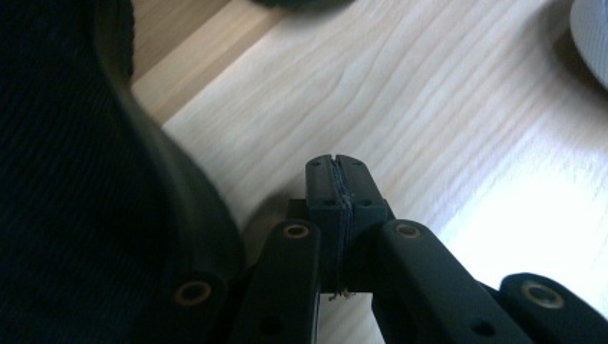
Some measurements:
Comparing the spot at pixel (290, 252) and the spot at pixel (581, 66), the more distant object is the spot at pixel (581, 66).
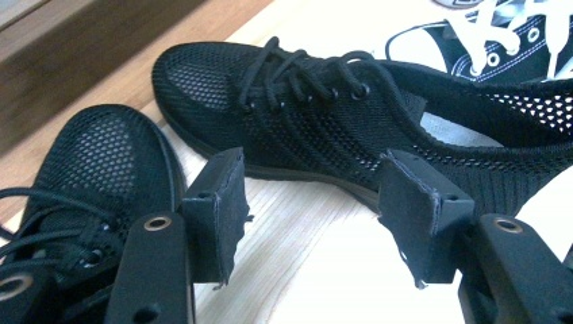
Comparing the spot at pixel (250, 232) and the spot at pixel (26, 247), the more distant object is the spot at pixel (250, 232).
